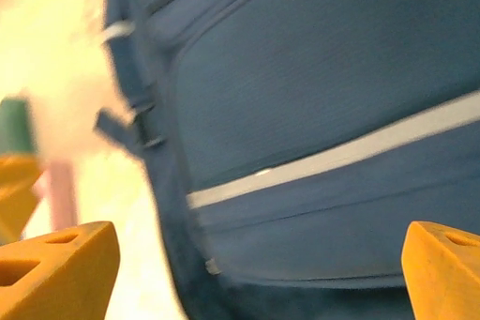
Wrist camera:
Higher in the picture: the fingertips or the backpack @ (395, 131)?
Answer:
The backpack @ (395, 131) is higher in the picture.
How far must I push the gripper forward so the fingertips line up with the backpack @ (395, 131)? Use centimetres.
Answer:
6.9 centimetres in the pointing direction.
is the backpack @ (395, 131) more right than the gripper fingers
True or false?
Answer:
True.
